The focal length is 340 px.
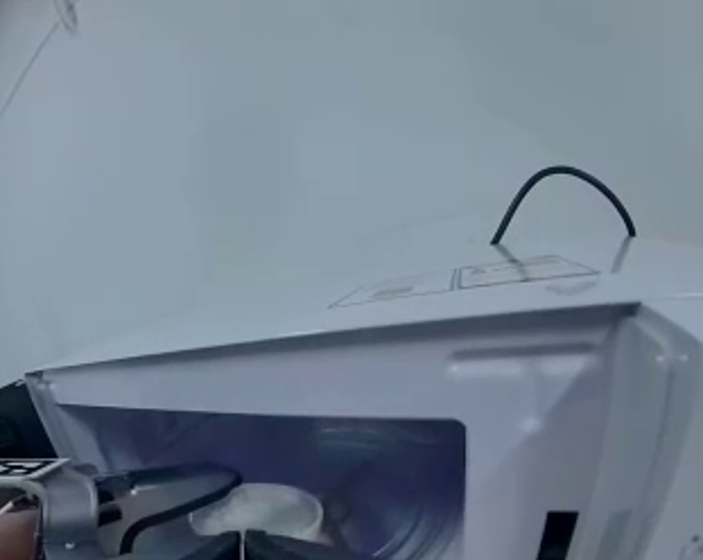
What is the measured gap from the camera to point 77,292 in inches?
36.15

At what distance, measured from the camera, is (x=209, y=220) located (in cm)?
72.2

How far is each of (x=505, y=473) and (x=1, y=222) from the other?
1.87 metres

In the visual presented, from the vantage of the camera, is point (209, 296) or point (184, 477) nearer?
point (184, 477)

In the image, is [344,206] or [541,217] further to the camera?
[344,206]

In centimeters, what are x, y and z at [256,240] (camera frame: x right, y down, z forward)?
(-19.0, -8.6, 69.6)

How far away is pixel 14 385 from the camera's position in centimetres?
16.2

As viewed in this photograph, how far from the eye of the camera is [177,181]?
0.73m

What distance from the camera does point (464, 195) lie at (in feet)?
1.90

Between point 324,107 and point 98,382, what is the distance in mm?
607

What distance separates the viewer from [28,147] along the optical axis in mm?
908

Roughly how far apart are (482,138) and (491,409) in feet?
1.85

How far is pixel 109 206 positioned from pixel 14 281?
870mm

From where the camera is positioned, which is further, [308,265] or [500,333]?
[308,265]

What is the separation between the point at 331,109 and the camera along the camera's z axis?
2.025 ft

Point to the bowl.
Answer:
[261, 509]

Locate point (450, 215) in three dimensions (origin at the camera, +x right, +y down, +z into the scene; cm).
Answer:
(16.3, -10.7, 58.9)

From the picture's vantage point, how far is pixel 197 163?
71.1 centimetres
